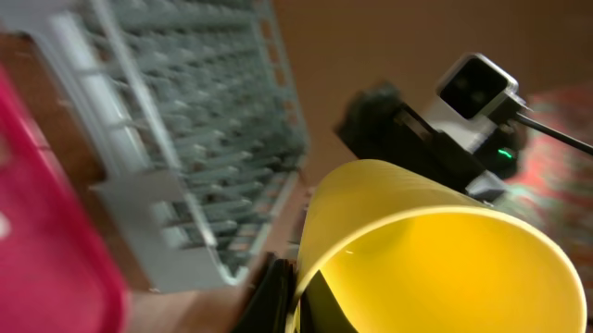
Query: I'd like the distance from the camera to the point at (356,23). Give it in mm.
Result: 772
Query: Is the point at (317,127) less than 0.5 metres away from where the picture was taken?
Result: no
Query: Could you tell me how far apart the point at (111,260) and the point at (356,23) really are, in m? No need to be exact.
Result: 0.74
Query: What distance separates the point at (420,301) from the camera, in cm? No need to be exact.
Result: 12
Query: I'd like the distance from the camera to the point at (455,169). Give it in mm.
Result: 244
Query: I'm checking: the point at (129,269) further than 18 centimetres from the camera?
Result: yes
